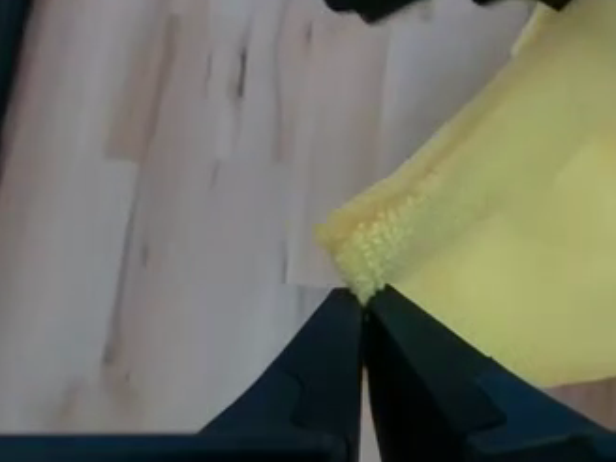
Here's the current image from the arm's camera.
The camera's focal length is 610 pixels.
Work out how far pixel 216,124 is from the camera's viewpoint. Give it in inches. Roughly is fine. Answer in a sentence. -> The range from the camera to pixel 216,124 is 13 inches.
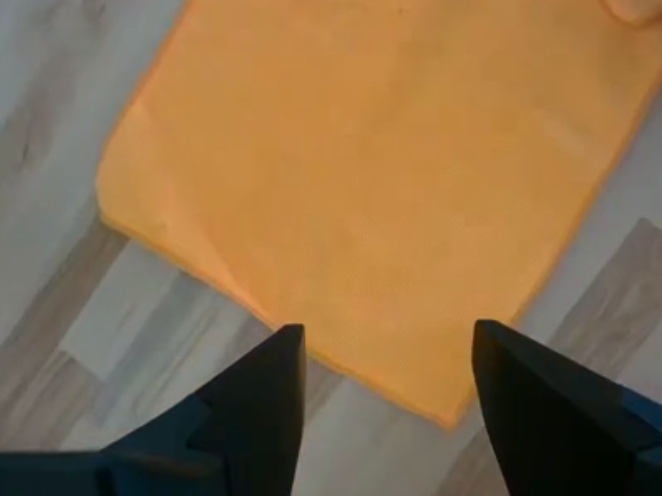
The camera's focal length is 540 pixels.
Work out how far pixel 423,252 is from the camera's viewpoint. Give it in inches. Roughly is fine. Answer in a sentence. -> The range from the camera to pixel 423,252 is 14 inches.
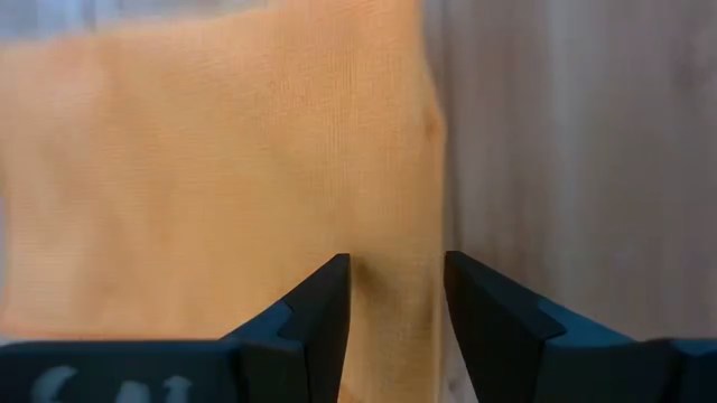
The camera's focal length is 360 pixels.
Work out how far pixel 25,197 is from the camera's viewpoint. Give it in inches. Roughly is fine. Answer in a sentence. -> The range from the camera to pixel 25,197 is 7 inches.
